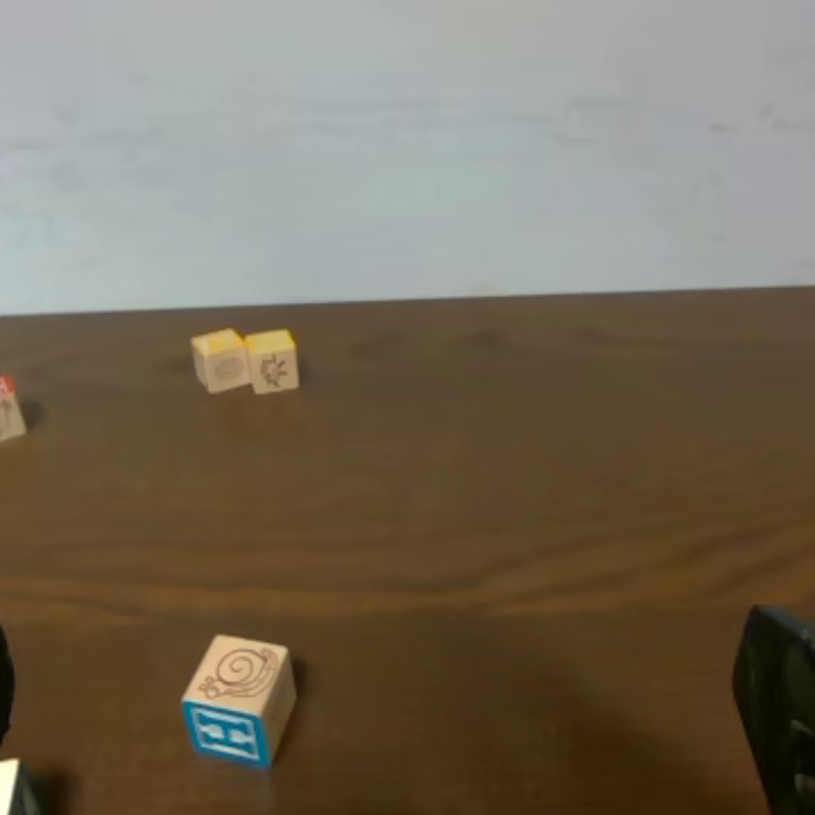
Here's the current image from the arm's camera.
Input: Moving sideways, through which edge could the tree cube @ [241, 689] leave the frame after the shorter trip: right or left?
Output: Left.
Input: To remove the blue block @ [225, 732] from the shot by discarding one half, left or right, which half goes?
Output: Left.
